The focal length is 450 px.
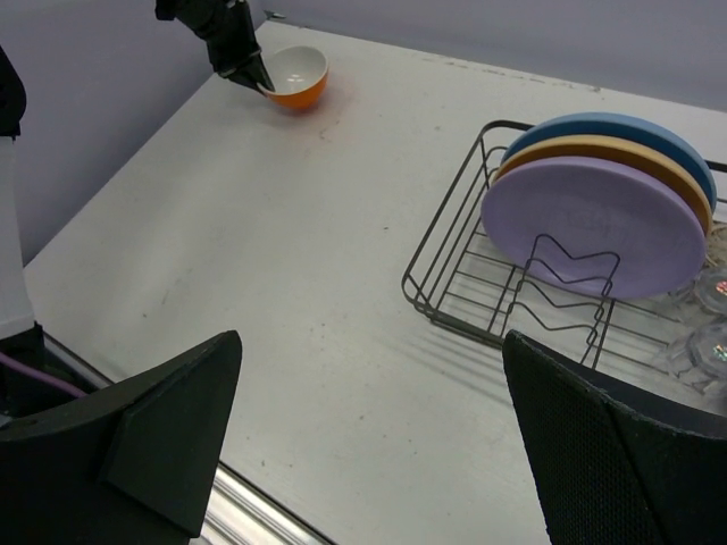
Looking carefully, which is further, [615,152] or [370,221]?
[370,221]

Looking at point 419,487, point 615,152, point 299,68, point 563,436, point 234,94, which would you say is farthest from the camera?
point 234,94

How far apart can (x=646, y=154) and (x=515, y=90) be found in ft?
1.292

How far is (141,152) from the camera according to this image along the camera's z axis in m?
0.767

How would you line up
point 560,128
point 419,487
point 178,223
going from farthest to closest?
1. point 178,223
2. point 419,487
3. point 560,128

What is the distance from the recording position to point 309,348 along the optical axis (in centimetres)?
53.1

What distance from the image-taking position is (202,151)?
2.422 feet

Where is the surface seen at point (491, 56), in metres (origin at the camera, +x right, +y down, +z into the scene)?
(0.199, -0.375, 0.745)

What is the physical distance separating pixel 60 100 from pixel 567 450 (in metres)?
0.840

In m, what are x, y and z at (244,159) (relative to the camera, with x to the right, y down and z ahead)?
(-0.204, -0.192, 0.711)

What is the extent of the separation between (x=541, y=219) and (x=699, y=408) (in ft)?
0.769

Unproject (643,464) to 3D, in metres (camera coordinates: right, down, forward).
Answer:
(0.044, 0.030, 0.071)

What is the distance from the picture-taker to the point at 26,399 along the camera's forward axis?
460mm

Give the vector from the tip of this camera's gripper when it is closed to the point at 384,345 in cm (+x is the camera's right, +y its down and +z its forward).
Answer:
(1.5, 5.8, 36.7)

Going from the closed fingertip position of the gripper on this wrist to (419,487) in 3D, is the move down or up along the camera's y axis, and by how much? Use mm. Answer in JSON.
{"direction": "down", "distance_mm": 187}

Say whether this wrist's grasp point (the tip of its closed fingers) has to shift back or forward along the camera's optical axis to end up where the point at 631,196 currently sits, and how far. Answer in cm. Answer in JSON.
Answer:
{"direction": "forward", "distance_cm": 20.6}

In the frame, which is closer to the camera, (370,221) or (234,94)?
(370,221)

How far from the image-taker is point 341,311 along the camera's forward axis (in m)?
0.548

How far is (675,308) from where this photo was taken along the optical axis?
47.2 centimetres

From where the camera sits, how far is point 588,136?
363 mm

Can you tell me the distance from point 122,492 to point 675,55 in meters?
0.774

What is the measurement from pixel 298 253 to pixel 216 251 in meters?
0.123

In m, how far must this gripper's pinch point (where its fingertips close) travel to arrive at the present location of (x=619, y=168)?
0.289

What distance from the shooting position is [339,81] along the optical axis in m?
0.769

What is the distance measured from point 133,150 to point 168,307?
1.254 feet

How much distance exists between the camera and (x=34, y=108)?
0.652 metres

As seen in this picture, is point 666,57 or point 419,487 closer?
point 419,487
